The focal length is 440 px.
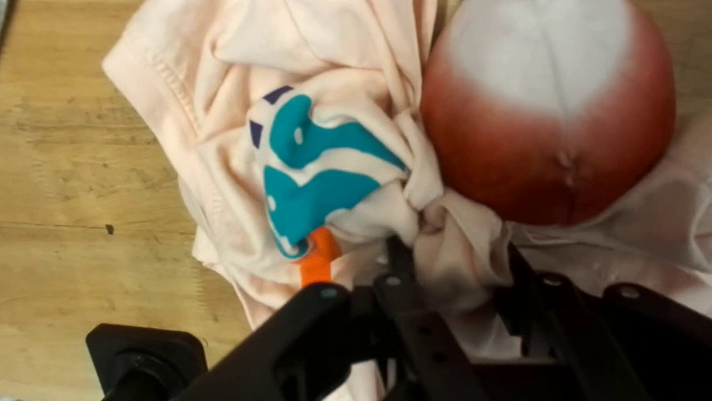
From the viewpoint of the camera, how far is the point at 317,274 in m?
0.155

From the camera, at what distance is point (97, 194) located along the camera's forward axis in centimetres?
24.4

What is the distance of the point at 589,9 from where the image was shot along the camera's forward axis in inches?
5.25

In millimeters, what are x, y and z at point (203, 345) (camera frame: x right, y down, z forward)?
(-94, 90, 275)

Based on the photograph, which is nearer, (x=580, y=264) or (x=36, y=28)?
(x=580, y=264)

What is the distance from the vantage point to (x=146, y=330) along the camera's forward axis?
276 millimetres

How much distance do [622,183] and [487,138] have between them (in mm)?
46

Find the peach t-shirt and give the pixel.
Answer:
[179, 90]

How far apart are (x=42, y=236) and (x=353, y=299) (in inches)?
9.10

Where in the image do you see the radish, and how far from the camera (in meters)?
[548, 114], 0.137 meters

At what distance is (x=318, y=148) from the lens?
14.3cm

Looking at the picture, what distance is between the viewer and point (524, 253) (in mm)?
162

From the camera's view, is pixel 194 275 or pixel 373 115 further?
pixel 194 275

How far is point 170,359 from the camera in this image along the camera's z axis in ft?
0.901

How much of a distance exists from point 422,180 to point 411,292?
39 mm

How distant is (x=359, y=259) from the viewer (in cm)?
15.4

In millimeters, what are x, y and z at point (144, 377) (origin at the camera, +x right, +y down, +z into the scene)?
(-131, 110, 275)

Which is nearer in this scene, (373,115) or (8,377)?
(373,115)

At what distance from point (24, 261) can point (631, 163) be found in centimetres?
32.6
